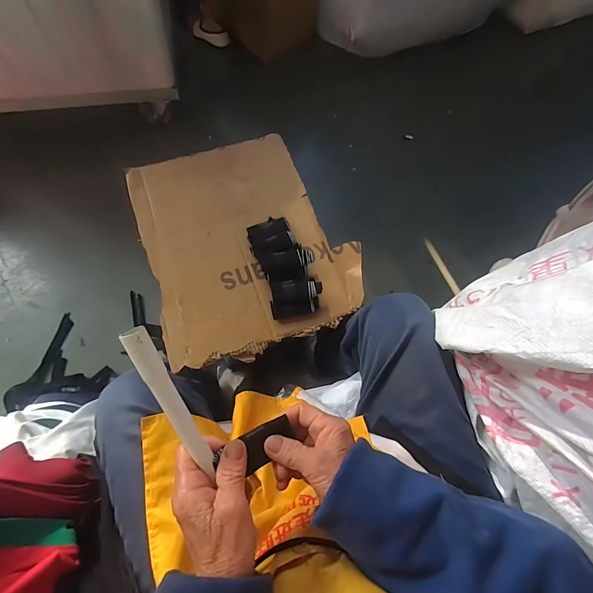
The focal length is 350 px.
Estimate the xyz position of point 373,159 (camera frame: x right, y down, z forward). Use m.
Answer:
(0.334, -0.593, 1.535)

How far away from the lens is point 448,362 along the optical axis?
0.47m

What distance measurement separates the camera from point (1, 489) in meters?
0.35

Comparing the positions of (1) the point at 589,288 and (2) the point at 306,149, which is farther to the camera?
(2) the point at 306,149

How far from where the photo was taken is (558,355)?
32.2 centimetres

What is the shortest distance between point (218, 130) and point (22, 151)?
78.3 cm

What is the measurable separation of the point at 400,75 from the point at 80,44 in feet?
4.19

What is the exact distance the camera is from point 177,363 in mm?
578

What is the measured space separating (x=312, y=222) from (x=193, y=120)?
114.2cm

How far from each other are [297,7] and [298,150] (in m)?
0.51

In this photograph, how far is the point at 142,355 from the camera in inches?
10.31

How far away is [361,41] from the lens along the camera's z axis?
1.35 m

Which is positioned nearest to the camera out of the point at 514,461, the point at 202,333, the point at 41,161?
the point at 514,461

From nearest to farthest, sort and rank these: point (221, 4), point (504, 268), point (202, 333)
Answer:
point (504, 268)
point (202, 333)
point (221, 4)

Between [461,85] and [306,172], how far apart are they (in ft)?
2.96

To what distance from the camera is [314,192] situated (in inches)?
67.11

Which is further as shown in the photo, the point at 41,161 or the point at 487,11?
the point at 487,11

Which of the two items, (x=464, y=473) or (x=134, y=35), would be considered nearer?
(x=464, y=473)

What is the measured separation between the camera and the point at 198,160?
2.399 feet

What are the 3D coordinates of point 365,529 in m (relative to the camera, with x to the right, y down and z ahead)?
(0.053, 0.177, 0.270)

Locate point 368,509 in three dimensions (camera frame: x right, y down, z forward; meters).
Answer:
(0.055, 0.164, 0.272)

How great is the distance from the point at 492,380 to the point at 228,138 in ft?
5.04

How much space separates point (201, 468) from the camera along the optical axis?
297 millimetres
